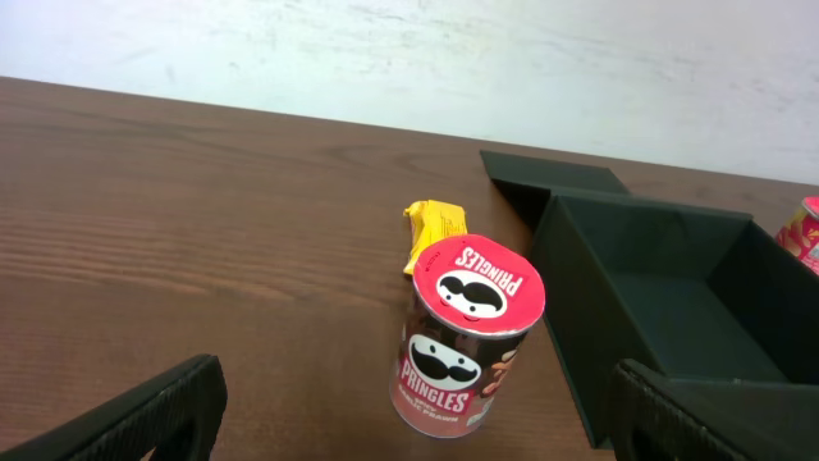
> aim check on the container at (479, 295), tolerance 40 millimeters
Nope
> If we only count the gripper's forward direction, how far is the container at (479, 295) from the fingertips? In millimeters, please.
The container at (479, 295) is 104 millimeters ahead.
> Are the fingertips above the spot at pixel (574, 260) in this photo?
Nope.
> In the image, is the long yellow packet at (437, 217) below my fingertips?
Nope.
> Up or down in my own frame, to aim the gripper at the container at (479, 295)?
For pointing at the container at (479, 295), the required vertical shift in the gripper's own frame is down.
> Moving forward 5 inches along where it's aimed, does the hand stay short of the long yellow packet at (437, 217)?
Yep
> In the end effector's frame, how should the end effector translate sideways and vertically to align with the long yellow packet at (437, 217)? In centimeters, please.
To center the long yellow packet at (437, 217) on the tool axis, the gripper moves 2.2 centimeters right and 8.5 centimeters down.
